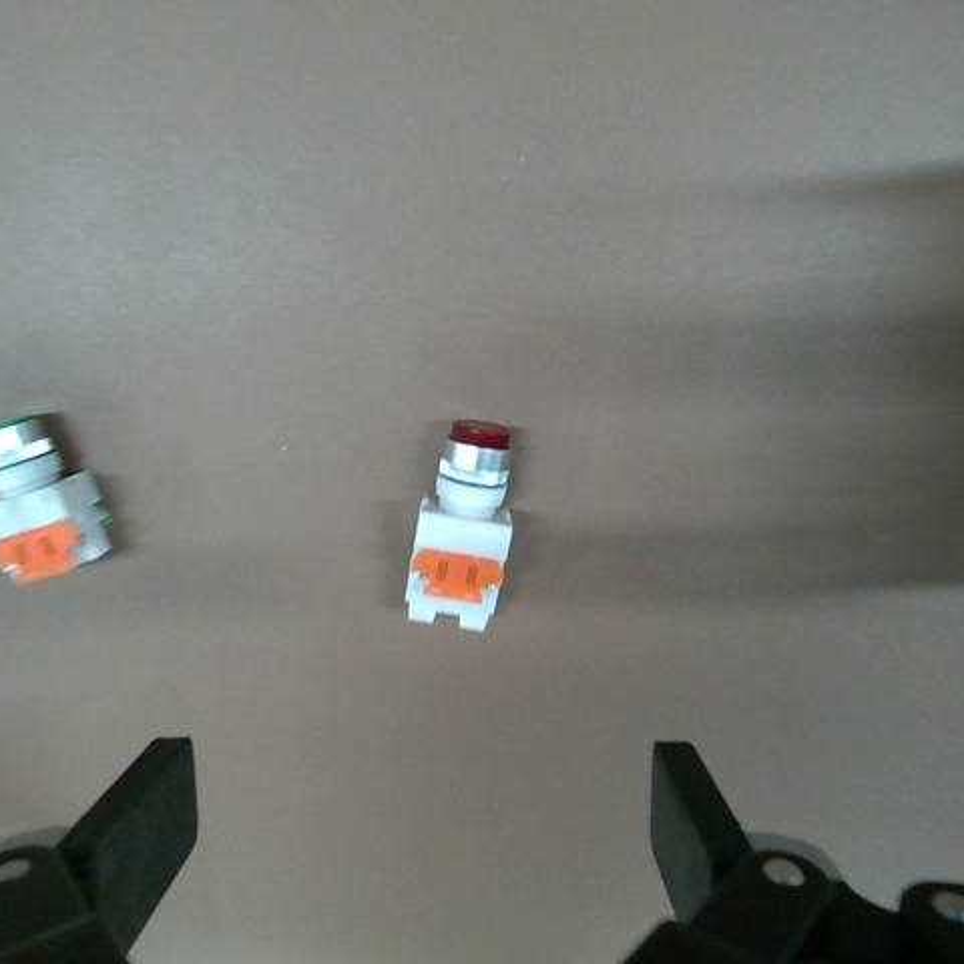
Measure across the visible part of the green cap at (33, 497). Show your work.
True size ≈ 6.2 cm
Endpoints: (6, 422), (60, 573)
Apparent size = √((60 − 6)² + (573 − 422)²) = 160 px
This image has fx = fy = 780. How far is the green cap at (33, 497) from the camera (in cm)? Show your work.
Depth = focal length × true size ÷ apparent size = 780 × 6.2 ÷ 160 = 30.2 cm
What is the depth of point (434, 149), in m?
0.295
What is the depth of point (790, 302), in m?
0.310
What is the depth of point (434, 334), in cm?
31.3
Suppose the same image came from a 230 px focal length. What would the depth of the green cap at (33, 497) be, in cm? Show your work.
Depth = focal length × true size ÷ apparent size = 230 × 6.2 ÷ 160 = 8.9 cm
